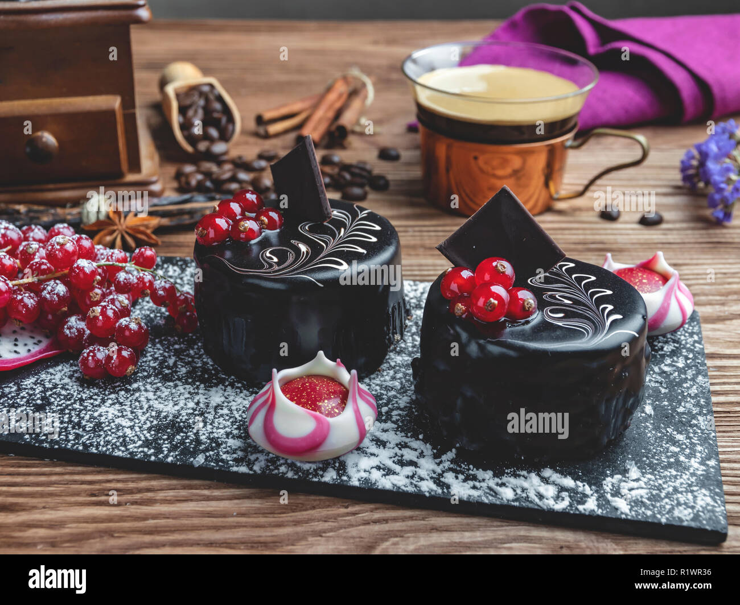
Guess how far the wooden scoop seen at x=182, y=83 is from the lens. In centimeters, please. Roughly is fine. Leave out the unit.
57
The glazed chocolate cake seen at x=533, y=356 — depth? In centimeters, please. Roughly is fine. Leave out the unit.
35
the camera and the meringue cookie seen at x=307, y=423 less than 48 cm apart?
yes
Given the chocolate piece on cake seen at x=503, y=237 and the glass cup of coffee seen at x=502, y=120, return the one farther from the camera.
glass cup of coffee
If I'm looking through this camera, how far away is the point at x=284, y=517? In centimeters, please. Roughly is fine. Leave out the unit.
35
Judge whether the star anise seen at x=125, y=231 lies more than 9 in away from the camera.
yes
